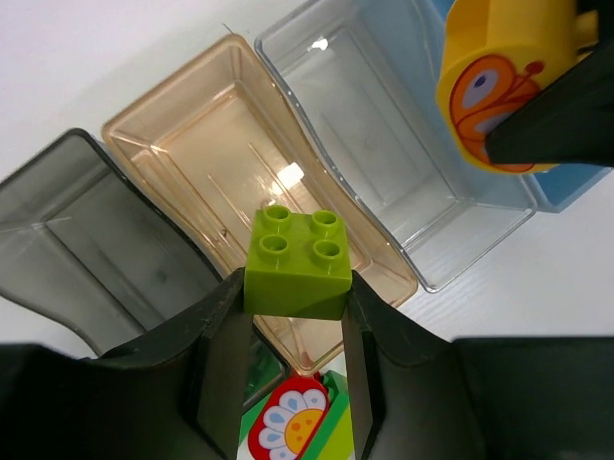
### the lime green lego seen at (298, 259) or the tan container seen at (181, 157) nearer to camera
lime green lego

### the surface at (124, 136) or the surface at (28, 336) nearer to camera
surface at (124, 136)

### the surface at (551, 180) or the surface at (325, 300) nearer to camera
surface at (325, 300)

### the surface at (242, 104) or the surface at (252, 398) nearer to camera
surface at (252, 398)

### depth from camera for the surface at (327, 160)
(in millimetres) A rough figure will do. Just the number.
218

